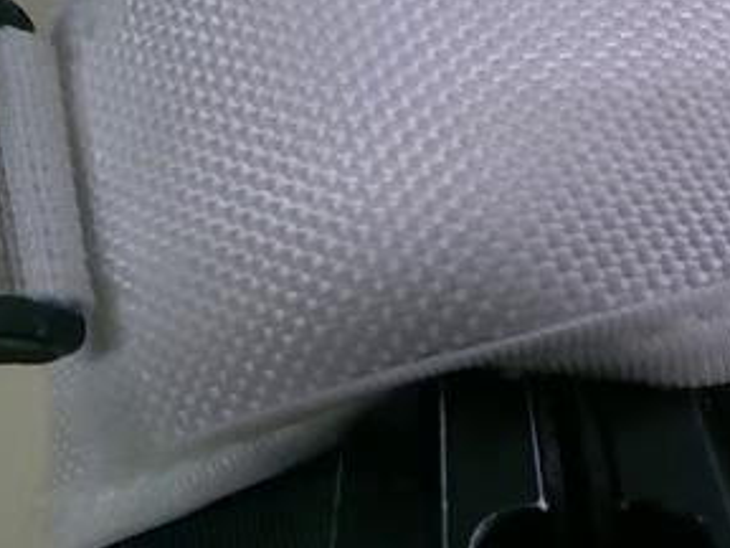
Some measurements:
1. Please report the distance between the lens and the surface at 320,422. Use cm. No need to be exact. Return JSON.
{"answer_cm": 7}
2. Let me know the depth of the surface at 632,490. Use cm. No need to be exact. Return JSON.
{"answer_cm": 6}
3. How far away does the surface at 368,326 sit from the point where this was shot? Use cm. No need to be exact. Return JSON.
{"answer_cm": 7}
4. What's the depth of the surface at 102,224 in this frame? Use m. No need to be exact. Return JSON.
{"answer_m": 0.08}
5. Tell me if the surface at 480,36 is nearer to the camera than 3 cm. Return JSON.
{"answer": false}
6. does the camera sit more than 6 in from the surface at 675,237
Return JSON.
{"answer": false}
